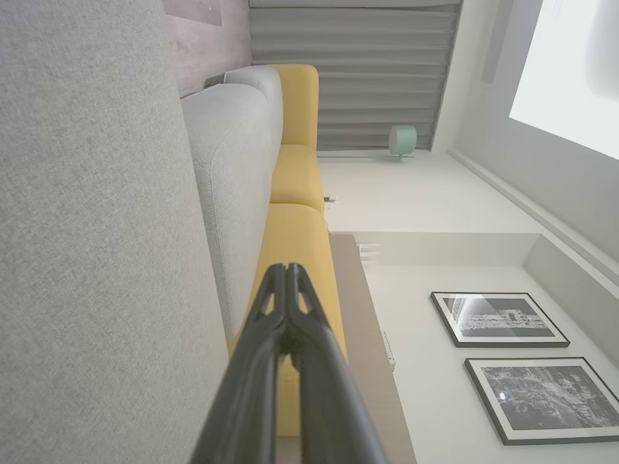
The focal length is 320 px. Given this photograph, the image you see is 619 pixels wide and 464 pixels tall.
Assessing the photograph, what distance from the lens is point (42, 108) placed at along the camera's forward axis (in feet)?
0.472

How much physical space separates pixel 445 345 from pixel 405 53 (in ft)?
10.160

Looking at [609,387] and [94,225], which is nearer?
[94,225]

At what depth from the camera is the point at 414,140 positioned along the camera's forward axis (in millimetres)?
3704

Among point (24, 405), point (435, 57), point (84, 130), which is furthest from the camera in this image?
point (435, 57)

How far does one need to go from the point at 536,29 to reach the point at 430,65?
1.033m

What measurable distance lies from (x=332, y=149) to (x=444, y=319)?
2.676m

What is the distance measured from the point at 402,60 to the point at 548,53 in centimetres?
136.6

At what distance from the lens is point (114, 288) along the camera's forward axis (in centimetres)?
20.0

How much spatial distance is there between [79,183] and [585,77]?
3097 millimetres

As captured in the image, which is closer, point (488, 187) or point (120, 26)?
point (120, 26)

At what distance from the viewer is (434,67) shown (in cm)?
357.3

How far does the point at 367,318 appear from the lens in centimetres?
150.6

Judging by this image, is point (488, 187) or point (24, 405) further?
point (488, 187)

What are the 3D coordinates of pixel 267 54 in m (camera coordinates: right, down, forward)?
(-0.460, -1.924, 3.434)

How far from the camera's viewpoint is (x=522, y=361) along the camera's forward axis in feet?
5.202

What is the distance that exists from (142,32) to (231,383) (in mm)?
302

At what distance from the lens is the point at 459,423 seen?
4.370 ft

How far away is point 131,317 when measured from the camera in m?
0.219

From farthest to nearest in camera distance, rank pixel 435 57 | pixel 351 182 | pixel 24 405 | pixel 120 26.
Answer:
pixel 435 57
pixel 351 182
pixel 120 26
pixel 24 405

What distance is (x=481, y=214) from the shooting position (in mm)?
2544

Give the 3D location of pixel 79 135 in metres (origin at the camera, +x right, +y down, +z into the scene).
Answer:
(-0.132, -0.056, 0.170)

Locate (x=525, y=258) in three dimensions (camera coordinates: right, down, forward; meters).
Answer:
(1.554, 0.191, 2.354)
